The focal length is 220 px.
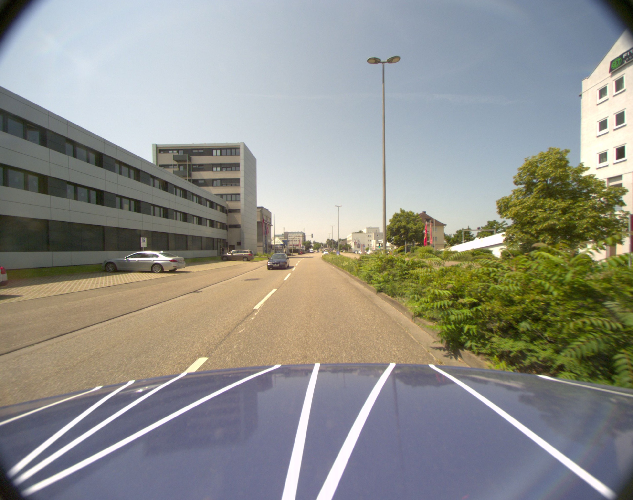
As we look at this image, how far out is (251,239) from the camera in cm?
5091

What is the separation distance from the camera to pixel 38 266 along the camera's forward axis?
14.9 meters

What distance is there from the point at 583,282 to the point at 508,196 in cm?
2285

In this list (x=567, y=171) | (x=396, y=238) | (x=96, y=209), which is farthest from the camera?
(x=396, y=238)

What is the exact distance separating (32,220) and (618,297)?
25.6 m

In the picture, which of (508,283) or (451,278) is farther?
(451,278)

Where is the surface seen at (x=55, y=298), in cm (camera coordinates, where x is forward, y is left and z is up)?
(807, 951, -165)

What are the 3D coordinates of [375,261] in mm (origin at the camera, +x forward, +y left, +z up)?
(8264, -2167, -324)

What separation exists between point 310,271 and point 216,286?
730cm

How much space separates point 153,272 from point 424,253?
3554 cm

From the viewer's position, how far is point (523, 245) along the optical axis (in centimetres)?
1856

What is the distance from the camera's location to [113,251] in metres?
20.6

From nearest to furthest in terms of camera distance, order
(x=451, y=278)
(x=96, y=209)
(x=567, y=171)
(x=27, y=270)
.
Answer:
(x=451, y=278)
(x=27, y=270)
(x=567, y=171)
(x=96, y=209)

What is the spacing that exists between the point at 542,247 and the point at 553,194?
3970 millimetres

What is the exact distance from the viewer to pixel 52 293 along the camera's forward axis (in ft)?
29.1

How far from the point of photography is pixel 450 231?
5355 centimetres

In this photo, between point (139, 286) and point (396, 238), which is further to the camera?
point (396, 238)

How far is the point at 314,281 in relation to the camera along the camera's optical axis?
1169cm

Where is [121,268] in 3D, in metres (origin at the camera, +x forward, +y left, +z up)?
(14.61, 12.88, -1.08)

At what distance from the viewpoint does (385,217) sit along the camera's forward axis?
10.2 metres

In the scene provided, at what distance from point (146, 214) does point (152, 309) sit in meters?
23.0

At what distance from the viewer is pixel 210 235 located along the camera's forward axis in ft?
124

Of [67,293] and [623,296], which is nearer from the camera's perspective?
[623,296]
